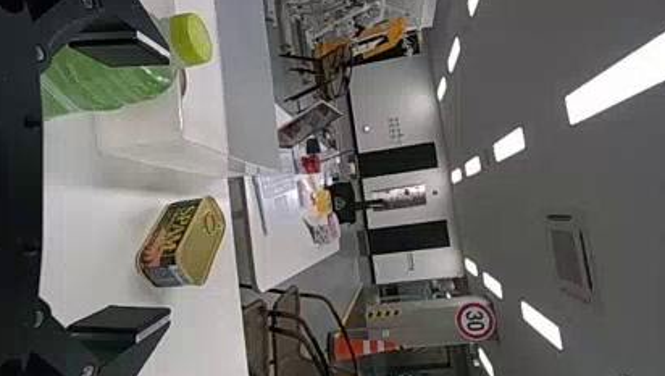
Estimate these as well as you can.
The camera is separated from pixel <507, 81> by 173.9 in.
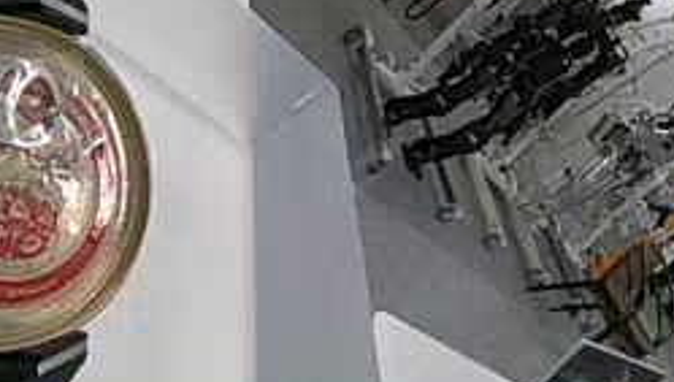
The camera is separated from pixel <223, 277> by 14.6 in.
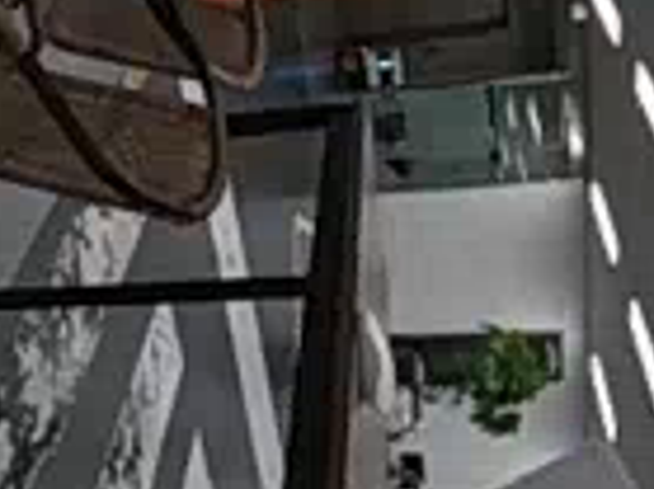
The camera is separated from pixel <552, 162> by 368.0 in.
